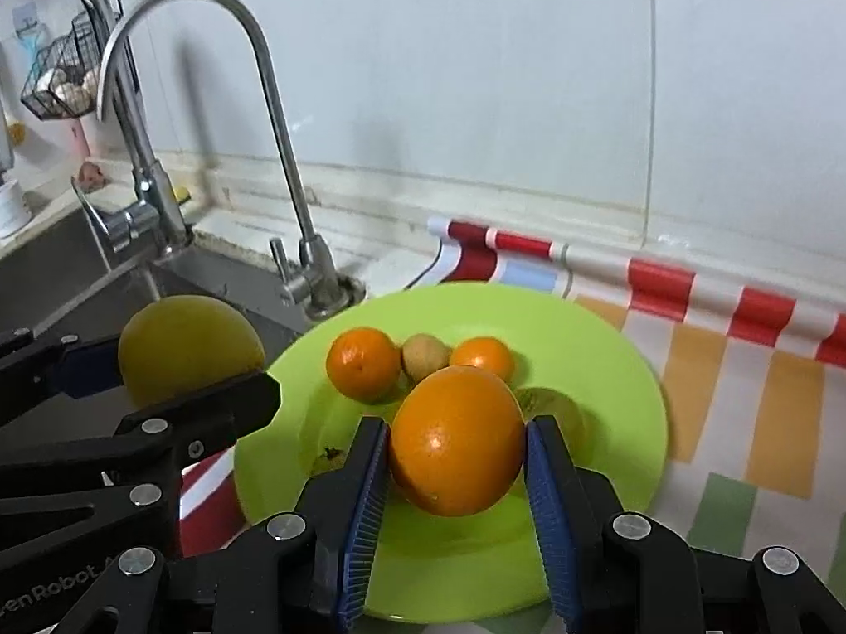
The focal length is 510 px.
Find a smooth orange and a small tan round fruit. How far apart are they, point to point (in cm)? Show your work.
Smooth orange: at (456, 434), depth ~ 10.8 cm
Small tan round fruit: at (424, 352), depth ~ 28.4 cm
Offset in the image plane ~ 1.8 cm
Depth offset = 28.4 - 10.8 = 17.6 cm
Distance = sqrt(offset in the image plane**2 + depth offset**2) = sqrt(1.8**2 + 17.6**2) = 17.7 cm
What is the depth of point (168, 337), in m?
0.14
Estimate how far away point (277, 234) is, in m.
0.49
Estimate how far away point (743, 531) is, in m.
0.19
